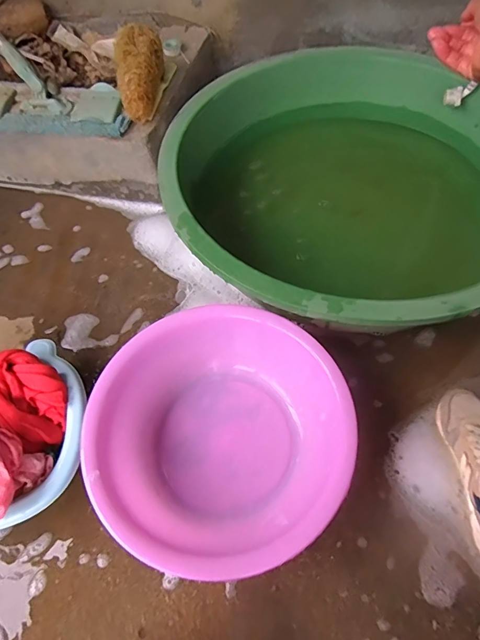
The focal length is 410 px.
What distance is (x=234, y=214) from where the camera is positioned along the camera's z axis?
0.97m

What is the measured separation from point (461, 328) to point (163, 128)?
72.8cm

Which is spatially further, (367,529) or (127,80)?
(127,80)

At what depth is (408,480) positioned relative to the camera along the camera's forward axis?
2.108ft

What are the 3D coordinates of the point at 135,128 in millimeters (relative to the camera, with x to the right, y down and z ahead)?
(-216, -394, 846)

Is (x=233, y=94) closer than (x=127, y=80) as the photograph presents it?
No

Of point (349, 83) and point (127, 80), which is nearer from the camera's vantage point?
point (127, 80)

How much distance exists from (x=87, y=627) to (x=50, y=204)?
0.88 metres

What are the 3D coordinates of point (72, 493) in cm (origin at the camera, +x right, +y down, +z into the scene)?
(-27.5, 28.5, 67.7)

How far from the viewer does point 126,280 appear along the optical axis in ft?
2.91

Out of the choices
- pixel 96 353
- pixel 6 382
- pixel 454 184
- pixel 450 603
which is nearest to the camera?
pixel 450 603

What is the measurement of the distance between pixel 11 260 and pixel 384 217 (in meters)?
0.85

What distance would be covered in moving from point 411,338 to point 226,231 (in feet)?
1.49

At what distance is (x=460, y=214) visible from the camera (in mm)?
878

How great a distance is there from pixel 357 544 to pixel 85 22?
1.37m

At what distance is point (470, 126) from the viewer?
2.967 ft

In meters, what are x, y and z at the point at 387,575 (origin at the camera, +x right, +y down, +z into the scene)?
(0.211, 0.364, 0.587)

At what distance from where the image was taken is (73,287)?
88.6 cm

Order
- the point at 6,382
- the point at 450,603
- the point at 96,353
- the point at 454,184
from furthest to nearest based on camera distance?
the point at 454,184, the point at 96,353, the point at 6,382, the point at 450,603

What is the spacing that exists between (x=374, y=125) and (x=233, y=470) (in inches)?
33.89

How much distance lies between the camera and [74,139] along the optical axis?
86.5 centimetres

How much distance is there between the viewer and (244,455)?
0.69 metres

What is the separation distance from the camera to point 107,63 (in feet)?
3.36
